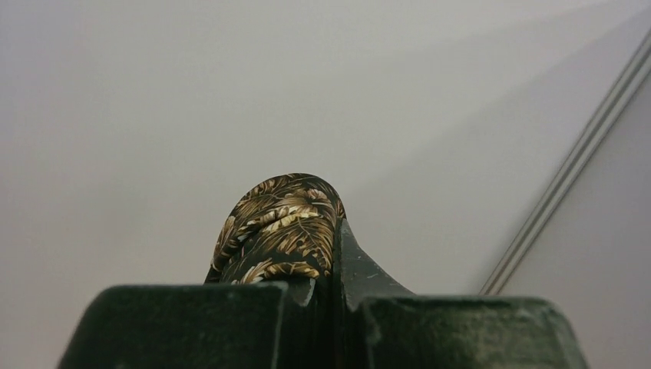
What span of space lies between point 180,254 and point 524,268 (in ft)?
2.443

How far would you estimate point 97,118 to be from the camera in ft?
1.066

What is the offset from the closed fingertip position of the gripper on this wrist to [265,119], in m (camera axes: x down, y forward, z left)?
(-0.097, 0.250, 0.079)

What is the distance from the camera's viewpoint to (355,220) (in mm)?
536

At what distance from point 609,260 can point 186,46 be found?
2.647ft

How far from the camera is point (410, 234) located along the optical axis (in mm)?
614

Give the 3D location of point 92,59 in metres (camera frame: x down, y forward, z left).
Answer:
(-0.115, 0.302, 0.220)

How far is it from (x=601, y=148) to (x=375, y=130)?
1.780 ft

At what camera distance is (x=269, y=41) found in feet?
1.187

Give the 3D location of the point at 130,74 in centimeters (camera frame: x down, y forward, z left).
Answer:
(-10.8, 32.0, 19.5)

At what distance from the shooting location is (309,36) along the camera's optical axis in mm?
378

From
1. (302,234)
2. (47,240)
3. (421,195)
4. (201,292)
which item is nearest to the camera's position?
(201,292)

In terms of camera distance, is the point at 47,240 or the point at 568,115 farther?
the point at 568,115

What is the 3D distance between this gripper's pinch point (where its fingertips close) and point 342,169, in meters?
0.333

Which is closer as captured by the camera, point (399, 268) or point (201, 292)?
point (201, 292)

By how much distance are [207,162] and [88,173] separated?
118 mm

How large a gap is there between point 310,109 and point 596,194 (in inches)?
25.23

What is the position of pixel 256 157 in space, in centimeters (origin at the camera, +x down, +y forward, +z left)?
(-3.4, 41.6, 9.3)

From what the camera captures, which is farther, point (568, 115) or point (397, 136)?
point (568, 115)

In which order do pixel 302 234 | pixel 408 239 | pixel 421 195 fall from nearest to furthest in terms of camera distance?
pixel 302 234
pixel 421 195
pixel 408 239

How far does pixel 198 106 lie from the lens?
1.183 ft

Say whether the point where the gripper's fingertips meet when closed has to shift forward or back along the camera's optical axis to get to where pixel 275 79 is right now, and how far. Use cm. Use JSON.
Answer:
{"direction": "forward", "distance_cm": 23.4}

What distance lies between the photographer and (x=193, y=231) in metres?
0.418

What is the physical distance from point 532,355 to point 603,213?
0.825m

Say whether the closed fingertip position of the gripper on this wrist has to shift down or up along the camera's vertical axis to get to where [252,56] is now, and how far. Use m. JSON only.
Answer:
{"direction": "up", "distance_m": 0.159}

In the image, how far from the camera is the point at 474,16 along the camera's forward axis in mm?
459

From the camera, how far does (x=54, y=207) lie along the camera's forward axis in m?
0.336
